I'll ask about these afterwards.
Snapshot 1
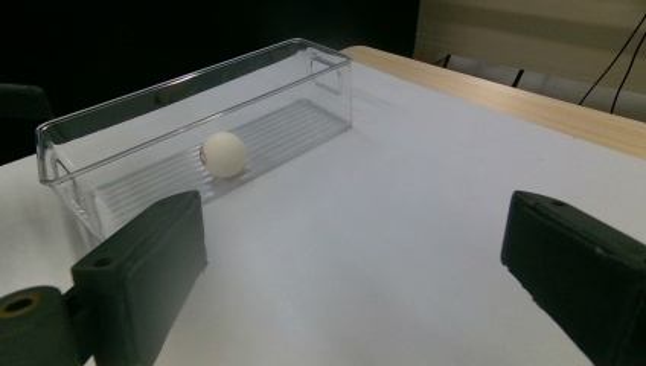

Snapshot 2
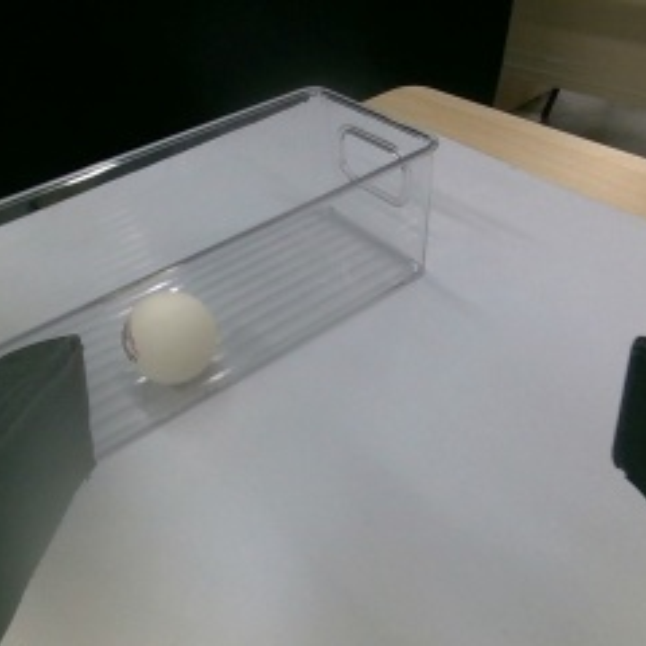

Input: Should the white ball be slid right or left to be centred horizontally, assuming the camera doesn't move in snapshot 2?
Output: right
